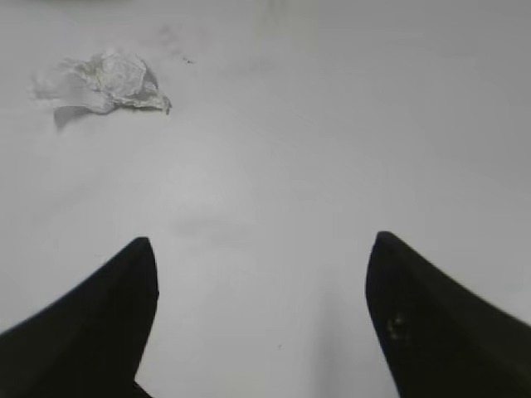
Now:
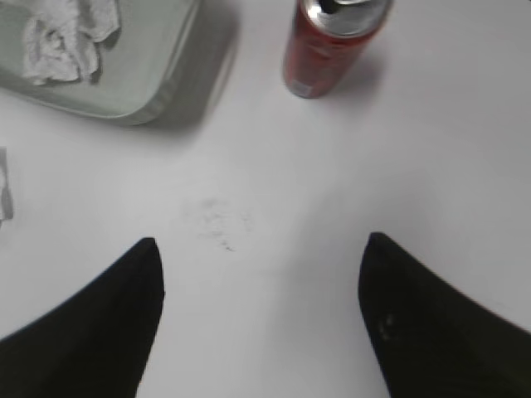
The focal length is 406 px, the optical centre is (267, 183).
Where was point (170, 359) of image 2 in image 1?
[144, 171]
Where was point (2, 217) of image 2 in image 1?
out of view
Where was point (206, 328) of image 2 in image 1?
[176, 135]
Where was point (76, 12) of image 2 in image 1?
out of view
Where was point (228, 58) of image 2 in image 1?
out of view
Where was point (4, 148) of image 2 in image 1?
out of view
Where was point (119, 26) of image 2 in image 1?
out of view
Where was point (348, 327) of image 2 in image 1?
[316, 102]
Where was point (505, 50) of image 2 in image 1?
out of view
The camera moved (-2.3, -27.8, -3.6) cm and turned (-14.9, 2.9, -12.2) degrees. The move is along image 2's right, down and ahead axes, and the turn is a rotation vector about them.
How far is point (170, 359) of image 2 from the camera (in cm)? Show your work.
Match in image 1: (144, 171)
Lens distortion: small
Corrected for the turn = (144, 171) rotated by (14.9, -2.9, 12.2) degrees = (132, 31)
Shift in y = 31 - 359 = -328 px
Pixels from centre = 31 - 183 = -152 px
Depth = (focal length × move down - pixels from centre × move ahead) / shift = (406 × (-27.8) - (-152) × (-3.6)) / (-328) = (-11286.8 - 547.2) / (-328) = -11834 / (-328) = 36.1 cm
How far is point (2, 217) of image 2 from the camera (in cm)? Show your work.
Match in image 1: out of view, so can't triangulate
Depth by eye ≈ 36.1 cm
